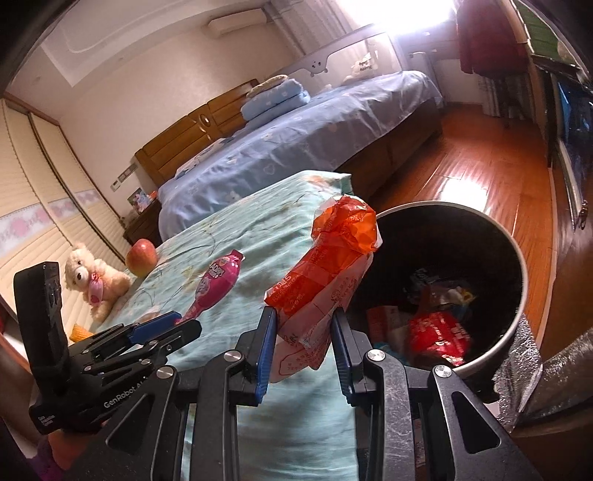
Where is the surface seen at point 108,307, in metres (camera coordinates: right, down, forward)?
(-0.548, 0.151, 0.465)

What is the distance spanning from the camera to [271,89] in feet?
4.68

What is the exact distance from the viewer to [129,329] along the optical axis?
6.23 inches

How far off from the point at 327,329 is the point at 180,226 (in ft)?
1.98

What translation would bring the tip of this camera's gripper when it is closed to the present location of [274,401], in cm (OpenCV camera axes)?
(-2.0, 6.7, 0.7)

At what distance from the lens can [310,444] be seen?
0.11 meters

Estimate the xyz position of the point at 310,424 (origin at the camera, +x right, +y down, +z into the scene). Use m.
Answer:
(0.006, 0.112, 0.120)

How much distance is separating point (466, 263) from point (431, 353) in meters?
0.13

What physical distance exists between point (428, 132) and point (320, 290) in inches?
61.16

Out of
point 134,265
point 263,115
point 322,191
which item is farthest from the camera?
point 263,115

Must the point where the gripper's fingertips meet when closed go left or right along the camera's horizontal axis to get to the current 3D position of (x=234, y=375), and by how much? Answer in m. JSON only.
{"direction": "left", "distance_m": 0.025}

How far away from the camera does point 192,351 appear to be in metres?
0.21

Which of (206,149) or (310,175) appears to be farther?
(206,149)

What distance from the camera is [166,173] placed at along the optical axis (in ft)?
6.82

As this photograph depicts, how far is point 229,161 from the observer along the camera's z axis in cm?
67.2

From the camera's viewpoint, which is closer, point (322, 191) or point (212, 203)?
point (322, 191)

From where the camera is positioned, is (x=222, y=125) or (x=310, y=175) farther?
(x=222, y=125)

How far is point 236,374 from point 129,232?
246.5cm

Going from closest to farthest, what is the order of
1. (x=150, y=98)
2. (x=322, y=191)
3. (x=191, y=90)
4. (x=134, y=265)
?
(x=322, y=191)
(x=134, y=265)
(x=150, y=98)
(x=191, y=90)

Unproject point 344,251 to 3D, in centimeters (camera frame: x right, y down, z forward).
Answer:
(2.3, -0.1, 11.7)

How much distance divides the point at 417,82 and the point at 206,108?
2.25 metres

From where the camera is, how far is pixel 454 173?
0.93m

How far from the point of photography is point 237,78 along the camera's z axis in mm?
2189

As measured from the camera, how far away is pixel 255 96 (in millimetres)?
1479

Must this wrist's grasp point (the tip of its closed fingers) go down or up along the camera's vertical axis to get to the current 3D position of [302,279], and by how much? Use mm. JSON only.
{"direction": "up", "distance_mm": 24}

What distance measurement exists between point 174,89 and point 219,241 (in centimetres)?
275.6

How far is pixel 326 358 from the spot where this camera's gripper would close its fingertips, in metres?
0.05
